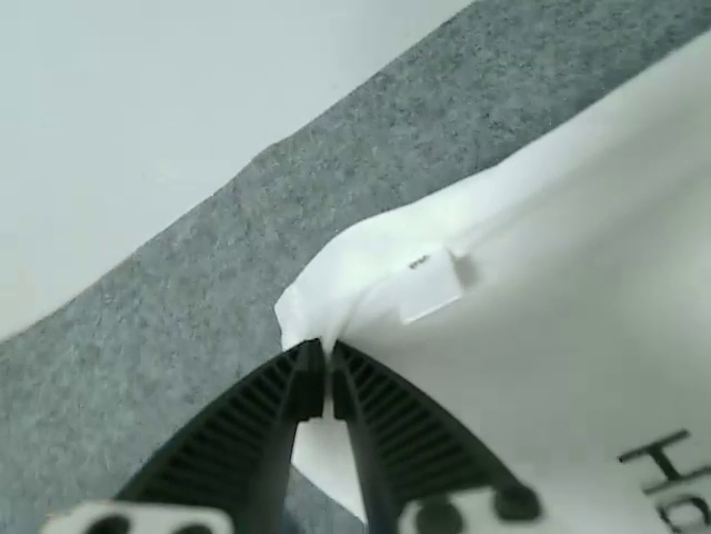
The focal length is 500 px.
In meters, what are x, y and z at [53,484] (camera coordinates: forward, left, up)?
(0.330, 0.197, -0.142)

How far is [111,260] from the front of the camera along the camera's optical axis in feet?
1.23

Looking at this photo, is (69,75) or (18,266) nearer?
(69,75)

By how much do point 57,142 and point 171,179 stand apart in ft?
0.22

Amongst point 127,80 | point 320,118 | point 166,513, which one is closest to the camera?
point 166,513

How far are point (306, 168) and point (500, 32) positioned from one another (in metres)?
0.13

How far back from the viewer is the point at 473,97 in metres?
0.26

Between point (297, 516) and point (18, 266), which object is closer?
point (297, 516)

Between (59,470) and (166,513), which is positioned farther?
(59,470)

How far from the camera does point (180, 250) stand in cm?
33.6

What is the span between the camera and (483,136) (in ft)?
0.82

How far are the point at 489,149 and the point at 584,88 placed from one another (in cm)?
4.9

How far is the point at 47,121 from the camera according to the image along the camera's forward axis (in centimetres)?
27.4

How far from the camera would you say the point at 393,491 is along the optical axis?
82 mm

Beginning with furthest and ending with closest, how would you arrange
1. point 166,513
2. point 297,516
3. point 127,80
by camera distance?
point 127,80 > point 297,516 > point 166,513

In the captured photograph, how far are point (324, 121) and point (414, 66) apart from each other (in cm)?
6.2

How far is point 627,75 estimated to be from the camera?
0.22 m

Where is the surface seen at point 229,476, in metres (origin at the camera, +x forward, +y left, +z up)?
(0.084, 0.021, -0.035)

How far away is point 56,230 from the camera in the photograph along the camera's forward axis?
1.106 ft

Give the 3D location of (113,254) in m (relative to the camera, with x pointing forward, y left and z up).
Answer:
(0.370, 0.176, 0.010)

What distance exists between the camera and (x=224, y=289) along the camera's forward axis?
30.5 cm

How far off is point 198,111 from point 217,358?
147 mm

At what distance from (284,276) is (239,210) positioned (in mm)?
64
